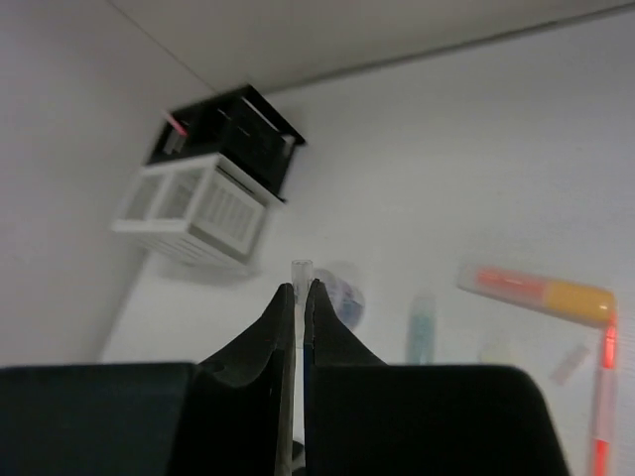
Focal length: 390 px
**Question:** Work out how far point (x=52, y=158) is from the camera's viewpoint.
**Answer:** Roughly 25.1 inches.

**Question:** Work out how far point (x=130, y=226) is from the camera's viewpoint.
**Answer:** Roughly 20.6 inches.

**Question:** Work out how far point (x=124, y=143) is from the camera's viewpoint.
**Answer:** Roughly 28.4 inches.

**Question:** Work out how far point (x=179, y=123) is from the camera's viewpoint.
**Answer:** Roughly 23.8 inches.

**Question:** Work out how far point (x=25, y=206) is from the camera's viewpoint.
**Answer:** Roughly 24.2 inches.

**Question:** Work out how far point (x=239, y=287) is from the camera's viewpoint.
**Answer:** Roughly 21.4 inches.

